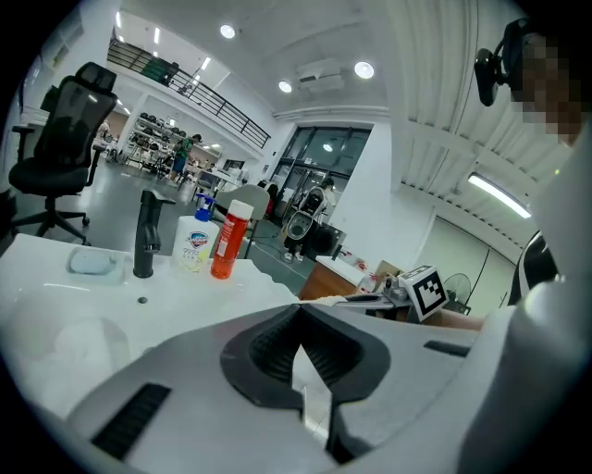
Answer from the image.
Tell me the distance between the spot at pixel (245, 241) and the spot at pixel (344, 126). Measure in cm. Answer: 527cm
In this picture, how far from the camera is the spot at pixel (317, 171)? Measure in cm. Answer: 465cm
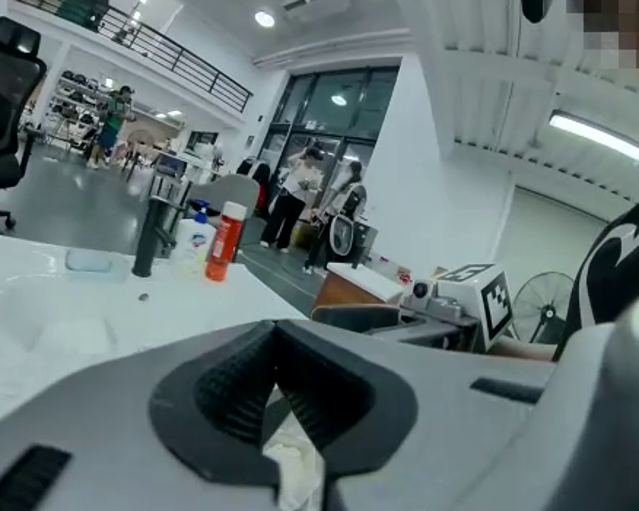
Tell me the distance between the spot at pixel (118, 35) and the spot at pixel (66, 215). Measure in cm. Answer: 516cm
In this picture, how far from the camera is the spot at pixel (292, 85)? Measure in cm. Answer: 525cm
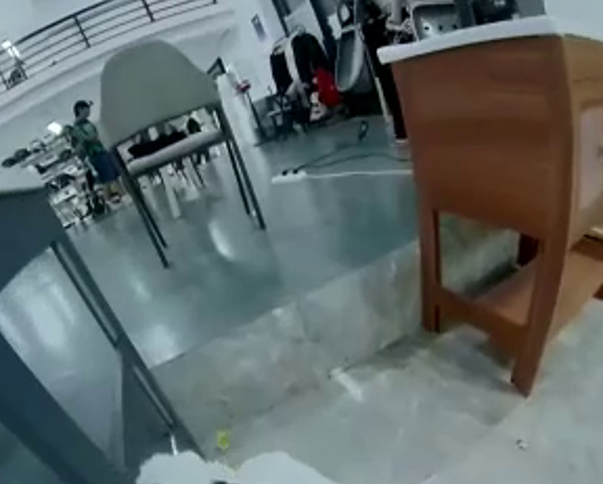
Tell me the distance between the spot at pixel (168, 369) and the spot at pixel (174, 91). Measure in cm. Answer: 93cm
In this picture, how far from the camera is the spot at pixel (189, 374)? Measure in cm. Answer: 67cm
